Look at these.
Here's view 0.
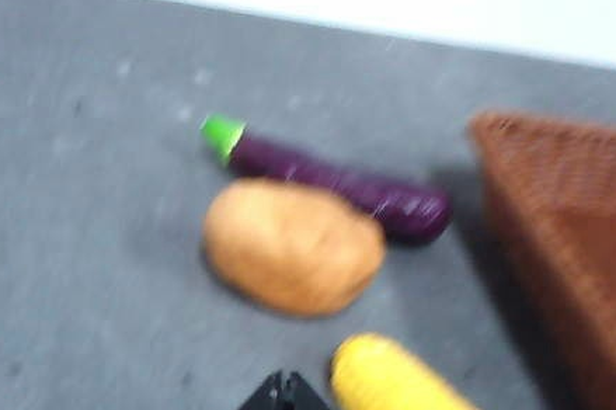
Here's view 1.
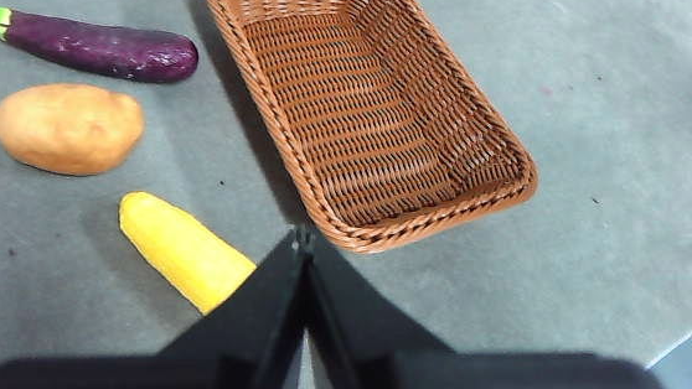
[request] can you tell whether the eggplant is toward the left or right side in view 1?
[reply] left
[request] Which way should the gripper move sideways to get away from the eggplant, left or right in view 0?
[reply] left
